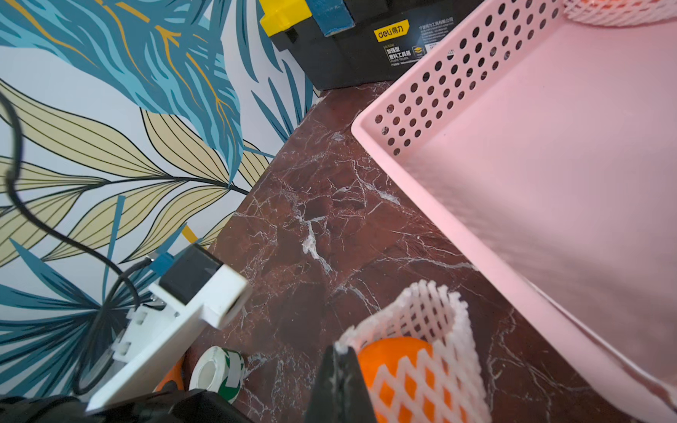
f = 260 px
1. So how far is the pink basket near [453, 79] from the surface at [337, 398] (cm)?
My estimate is 29.0 cm.
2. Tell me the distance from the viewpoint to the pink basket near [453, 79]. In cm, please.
Maybe 26.8 cm.
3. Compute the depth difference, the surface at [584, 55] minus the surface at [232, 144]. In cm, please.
Roughly -27.4 cm.
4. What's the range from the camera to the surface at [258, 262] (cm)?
It's 36.6 cm away.
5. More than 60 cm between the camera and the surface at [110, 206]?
No.
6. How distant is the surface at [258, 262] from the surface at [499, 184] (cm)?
About 30.6 cm.
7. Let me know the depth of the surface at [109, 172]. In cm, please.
41.0 cm, roughly.
